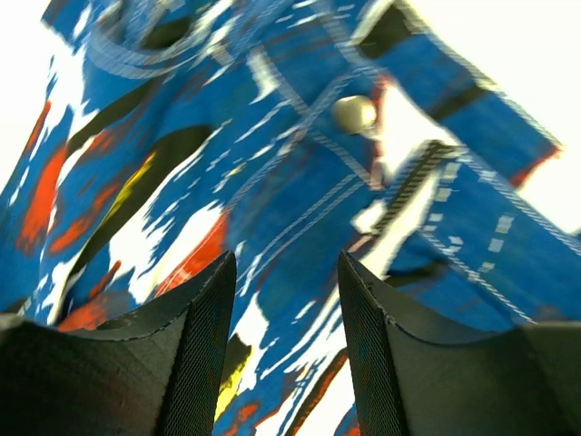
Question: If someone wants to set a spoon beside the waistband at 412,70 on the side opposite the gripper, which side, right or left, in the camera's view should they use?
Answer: right

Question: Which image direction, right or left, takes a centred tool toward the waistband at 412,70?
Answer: right

